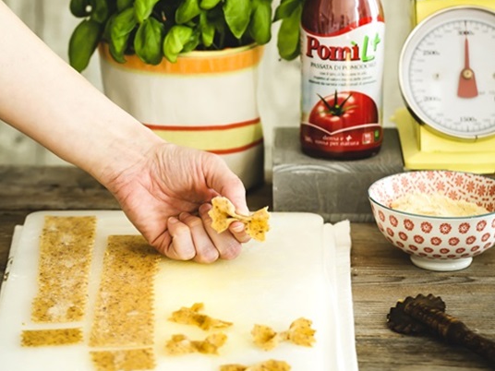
Is the tomato sauce bottle located at column 343, row 47 nearer than 1 m to the camera or not?

No.

Could you estimate how far the spot at column 126, row 160 is from the camera?

1.60 m.

Which of the spot at column 225, row 101 and the spot at column 88, row 299 is the camera farther from?

The spot at column 225, row 101.

The scale needle is how far from the camera?

1.68 m.

Roughly how far is the scale needle located at column 466, row 77 from the white and orange striped planter located at column 197, row 101 in the actual scene?

0.29 m.

